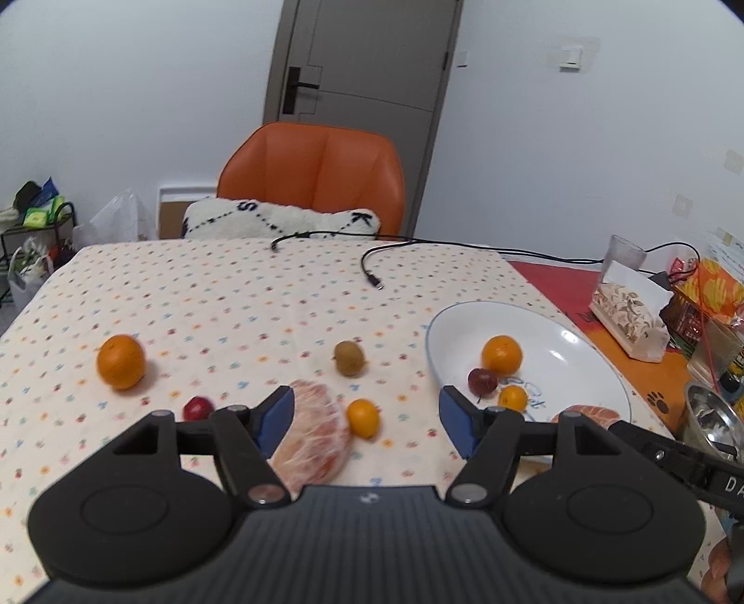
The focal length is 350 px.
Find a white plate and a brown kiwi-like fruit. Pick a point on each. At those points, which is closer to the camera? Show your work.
White plate: at (561, 372), depth ≈ 31.4 cm
Brown kiwi-like fruit: at (347, 353), depth ≈ 27.3 cm
Compare the depths: 27.3 < 31.4
Closer: brown kiwi-like fruit
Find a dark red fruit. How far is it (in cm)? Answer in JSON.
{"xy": [481, 380], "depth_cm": 26.9}
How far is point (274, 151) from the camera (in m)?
0.803
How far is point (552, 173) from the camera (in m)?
0.982
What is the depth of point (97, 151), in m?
1.141
